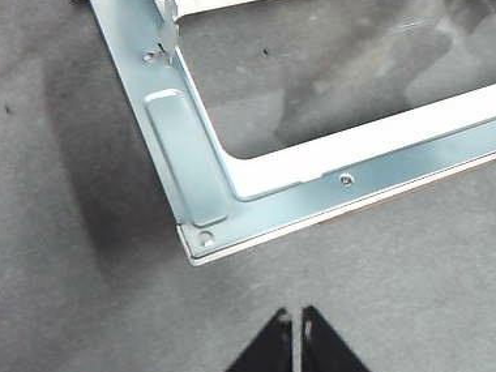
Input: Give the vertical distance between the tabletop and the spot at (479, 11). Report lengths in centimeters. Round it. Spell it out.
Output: Zero centimetres.
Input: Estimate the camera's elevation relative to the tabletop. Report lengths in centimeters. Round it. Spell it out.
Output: Thirty centimetres.
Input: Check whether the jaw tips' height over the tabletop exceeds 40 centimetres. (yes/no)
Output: No.
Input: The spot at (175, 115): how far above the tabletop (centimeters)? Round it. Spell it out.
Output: Four centimetres.
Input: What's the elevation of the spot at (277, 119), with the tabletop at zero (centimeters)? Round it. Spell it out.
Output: Zero centimetres.
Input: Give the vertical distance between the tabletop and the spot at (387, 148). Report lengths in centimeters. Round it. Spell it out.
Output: Four centimetres.
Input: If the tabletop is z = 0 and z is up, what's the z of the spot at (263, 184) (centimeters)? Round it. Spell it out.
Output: Four centimetres.
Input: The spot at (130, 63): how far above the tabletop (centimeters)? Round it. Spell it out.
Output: Four centimetres.
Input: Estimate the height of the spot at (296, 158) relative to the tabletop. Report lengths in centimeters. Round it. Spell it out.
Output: Four centimetres.
